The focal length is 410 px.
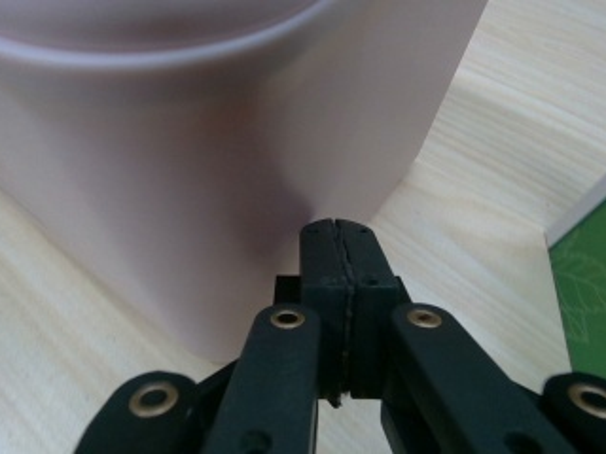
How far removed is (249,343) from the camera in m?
0.066

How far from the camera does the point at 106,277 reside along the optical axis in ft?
0.482

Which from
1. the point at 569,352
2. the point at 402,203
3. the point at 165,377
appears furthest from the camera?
the point at 402,203

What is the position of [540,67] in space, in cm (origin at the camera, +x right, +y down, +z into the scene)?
(15.4, -10.4, 26.7)

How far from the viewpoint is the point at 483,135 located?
227mm

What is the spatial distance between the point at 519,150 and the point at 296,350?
206 mm

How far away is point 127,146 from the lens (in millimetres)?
61

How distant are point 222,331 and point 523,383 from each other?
112 millimetres

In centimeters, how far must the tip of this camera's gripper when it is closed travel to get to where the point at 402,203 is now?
9.4

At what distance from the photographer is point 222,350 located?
0.451 feet

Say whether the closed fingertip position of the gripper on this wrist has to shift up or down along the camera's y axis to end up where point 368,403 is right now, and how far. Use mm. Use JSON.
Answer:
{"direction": "down", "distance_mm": 54}

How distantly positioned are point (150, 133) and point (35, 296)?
0.436ft

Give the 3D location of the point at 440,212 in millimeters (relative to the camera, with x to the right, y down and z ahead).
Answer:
(65, -7, 194)

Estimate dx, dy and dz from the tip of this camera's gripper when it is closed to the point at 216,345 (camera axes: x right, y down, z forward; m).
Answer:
(-0.035, 0.030, 0.021)

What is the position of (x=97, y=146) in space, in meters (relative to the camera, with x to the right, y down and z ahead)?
(-0.031, -0.012, 0.061)

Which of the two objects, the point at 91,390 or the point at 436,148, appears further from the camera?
the point at 436,148

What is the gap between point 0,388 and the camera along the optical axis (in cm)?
13.8

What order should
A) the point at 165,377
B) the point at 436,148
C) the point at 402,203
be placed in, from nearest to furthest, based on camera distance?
the point at 165,377, the point at 402,203, the point at 436,148

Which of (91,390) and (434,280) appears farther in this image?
(434,280)

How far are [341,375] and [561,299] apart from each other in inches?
5.14

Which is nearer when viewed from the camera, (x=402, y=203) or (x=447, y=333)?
(x=447, y=333)

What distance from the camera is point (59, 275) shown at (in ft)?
0.531

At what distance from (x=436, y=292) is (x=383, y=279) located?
99 millimetres

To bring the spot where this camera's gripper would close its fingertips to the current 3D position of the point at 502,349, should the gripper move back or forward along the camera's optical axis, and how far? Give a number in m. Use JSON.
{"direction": "forward", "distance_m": 0.047}

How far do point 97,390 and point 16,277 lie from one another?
6.0 cm

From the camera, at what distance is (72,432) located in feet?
0.434

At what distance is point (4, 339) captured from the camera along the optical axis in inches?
5.77
